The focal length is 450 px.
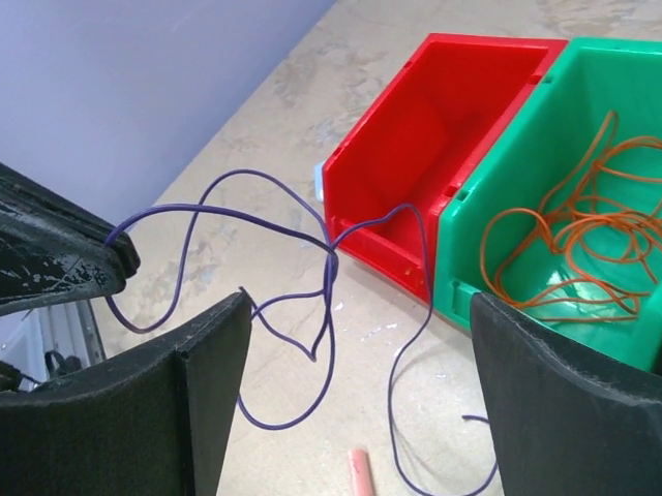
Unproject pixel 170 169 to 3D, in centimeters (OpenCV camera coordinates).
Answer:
(-24.5, -12.0, 71.0)

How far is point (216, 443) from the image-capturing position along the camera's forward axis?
0.378 feet

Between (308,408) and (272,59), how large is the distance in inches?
22.39

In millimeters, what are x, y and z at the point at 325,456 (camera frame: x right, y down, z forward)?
(-4, 143, 305)

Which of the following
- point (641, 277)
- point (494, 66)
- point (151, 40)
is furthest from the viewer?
point (151, 40)

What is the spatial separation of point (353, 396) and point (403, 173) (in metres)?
0.184

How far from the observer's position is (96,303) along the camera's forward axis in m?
0.615

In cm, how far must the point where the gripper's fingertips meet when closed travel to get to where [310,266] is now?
26.4

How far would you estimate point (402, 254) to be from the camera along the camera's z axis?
296 mm

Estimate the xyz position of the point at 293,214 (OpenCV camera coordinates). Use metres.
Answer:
(-0.038, -0.034, 0.465)

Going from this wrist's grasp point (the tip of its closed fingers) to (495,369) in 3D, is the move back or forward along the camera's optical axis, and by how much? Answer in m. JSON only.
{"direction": "back", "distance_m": 0.031}

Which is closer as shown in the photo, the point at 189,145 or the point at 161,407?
the point at 161,407

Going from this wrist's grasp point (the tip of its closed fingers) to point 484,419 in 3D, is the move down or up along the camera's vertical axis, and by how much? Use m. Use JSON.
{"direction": "down", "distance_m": 0.083}

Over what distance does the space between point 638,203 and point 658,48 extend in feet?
0.290

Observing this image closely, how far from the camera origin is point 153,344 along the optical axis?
0.334 feet

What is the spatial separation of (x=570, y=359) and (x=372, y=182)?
0.287 m

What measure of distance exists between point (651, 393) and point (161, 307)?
51.3 centimetres

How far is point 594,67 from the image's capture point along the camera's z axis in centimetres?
25.3

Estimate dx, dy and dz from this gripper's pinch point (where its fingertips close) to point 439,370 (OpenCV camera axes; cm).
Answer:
(6.2, 6.3, 14.0)

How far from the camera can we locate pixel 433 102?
366 mm

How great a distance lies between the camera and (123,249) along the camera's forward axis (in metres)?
0.128

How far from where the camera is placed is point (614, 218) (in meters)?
0.214

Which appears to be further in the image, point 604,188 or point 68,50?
point 68,50

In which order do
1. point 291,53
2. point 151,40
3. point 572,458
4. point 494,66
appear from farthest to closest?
point 291,53
point 151,40
point 494,66
point 572,458

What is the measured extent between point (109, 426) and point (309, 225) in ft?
1.231

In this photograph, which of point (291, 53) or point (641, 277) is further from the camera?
point (291, 53)

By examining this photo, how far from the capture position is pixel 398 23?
0.544 metres
